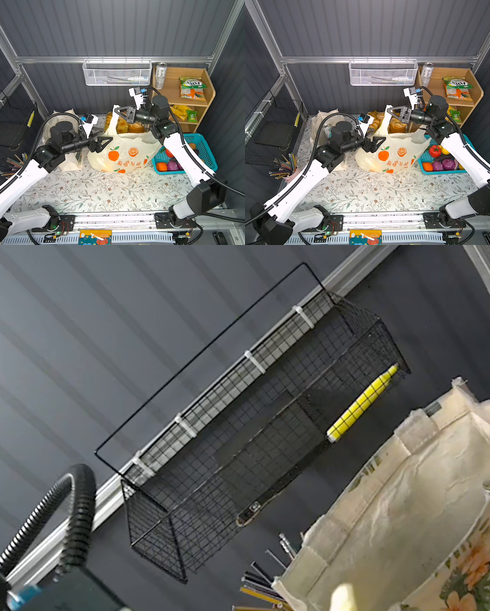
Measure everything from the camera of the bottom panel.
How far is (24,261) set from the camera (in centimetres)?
65.2

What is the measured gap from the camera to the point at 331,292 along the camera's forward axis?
0.67 meters

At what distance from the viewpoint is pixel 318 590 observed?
0.47m

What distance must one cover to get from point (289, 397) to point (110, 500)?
0.27m

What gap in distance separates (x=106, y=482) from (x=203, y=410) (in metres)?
0.16

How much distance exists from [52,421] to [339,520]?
1.309ft

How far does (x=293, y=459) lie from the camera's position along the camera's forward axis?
1.949 ft

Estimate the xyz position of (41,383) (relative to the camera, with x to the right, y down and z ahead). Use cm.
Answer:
(-24.3, -5.2, 68.5)

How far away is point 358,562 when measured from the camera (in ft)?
1.60

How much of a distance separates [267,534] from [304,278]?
355mm

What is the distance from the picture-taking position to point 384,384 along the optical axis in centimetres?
57.3

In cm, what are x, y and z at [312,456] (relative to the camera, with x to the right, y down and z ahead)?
(8.4, 3.2, 58.5)

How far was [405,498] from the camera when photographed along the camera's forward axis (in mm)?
517

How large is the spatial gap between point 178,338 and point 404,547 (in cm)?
38.6

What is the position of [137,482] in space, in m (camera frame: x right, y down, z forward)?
(-0.134, 0.069, 0.707)

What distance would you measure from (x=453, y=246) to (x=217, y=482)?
47.4 cm

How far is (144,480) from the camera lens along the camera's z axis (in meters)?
0.71

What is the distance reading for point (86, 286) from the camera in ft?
2.17

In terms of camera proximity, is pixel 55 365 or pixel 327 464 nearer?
pixel 55 365
